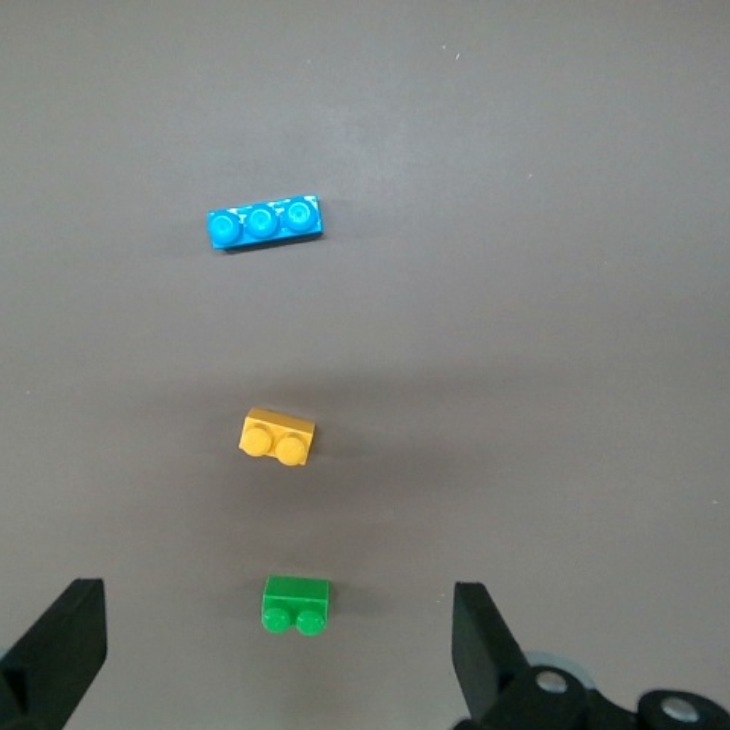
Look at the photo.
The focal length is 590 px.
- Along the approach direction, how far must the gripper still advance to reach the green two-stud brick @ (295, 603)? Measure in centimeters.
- Roughly 38.3 centimeters ahead of the tips.
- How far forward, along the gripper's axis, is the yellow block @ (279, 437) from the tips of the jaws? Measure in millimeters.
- Approx. 361 millimeters.
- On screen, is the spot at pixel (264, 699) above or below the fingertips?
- The spot at pixel (264, 699) appears below the fingertips in the camera image.
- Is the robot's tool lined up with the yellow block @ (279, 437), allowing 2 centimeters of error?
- Nope
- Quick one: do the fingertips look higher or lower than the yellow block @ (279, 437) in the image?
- In the image, the fingertips appear lower than the yellow block @ (279, 437).
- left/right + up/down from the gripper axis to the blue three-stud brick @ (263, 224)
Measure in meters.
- You'd move 0.036 meters left and 0.154 meters up.
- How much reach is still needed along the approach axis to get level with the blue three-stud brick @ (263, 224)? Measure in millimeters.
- 333 millimeters forward.
